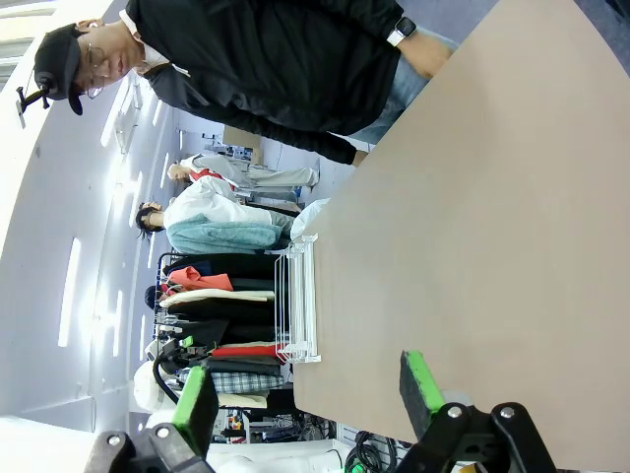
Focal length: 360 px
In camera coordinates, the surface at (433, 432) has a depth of 3.4 inches.
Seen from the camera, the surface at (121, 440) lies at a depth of 3.2 inches.
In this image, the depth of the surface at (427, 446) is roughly 3.2 inches.
